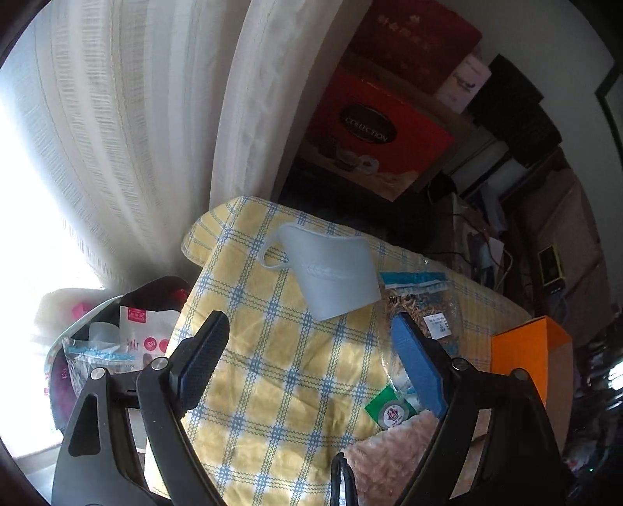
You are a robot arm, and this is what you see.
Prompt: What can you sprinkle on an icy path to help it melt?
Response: Salt

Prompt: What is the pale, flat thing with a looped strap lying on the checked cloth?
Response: It looks like a disposable face mask with an ear loop.

Prompt: Seen from the camera, which is farther off, the small green packet at pixel (389, 411) or the white curtain at pixel (136, 117)? Answer in a sentence.
Response: That's the small green packet.

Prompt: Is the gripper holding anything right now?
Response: No, nothing

Prompt: Nearer to camera: point (467, 116), or point (160, 82)? Tell me briefly.
Response: Point (160, 82), by the look of it.

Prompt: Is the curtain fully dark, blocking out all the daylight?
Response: No, bright daylight is coming in beside the pale curtain.

Prompt: i need the depth for the spot at pixel (331, 273)
Give it in centimetres. No need to be exact. Tell me briefly.
Response: About 16 cm from the camera.

